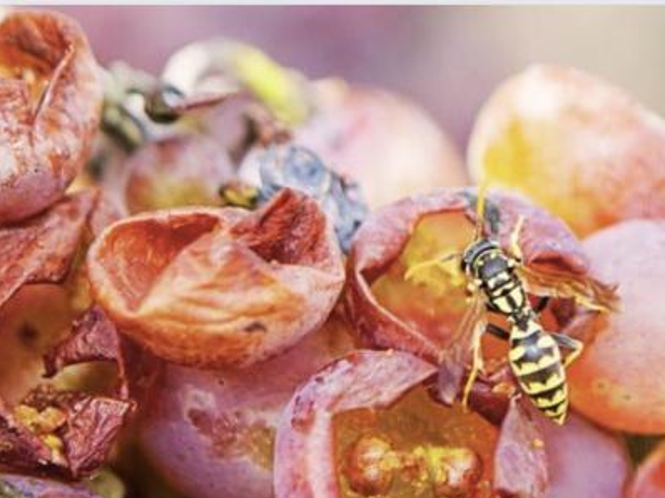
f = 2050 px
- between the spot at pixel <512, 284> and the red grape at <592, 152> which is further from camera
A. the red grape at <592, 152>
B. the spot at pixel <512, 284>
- A. the red grape at <592, 152>
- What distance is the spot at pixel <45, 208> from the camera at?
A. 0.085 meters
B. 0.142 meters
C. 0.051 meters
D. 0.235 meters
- B. 0.142 meters
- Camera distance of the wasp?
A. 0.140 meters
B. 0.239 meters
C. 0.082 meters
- A. 0.140 meters
